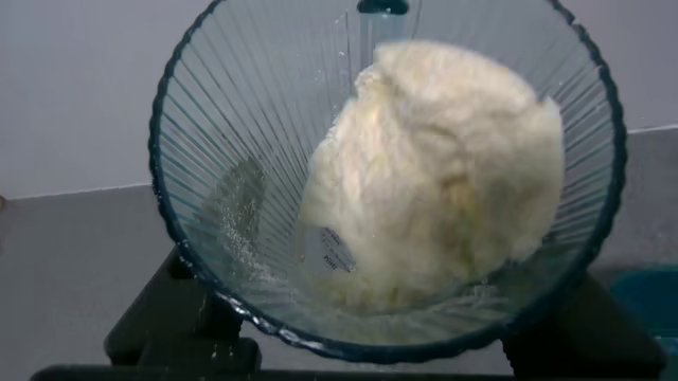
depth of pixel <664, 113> Looks like 0.395 m.
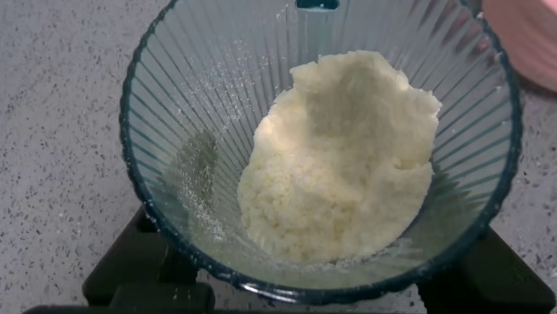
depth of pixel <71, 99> Looks like 0.238 m.
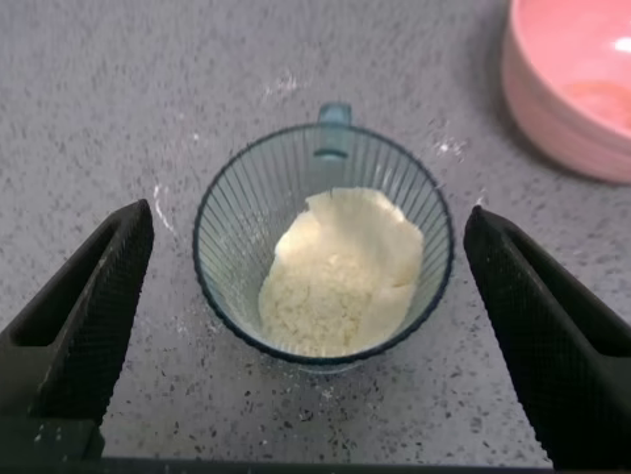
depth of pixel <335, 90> Looks like 0.301 m.
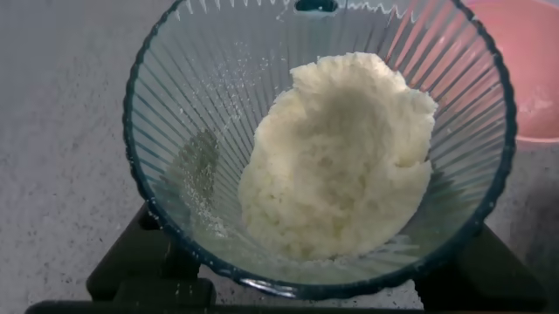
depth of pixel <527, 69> Looks like 0.262 m.
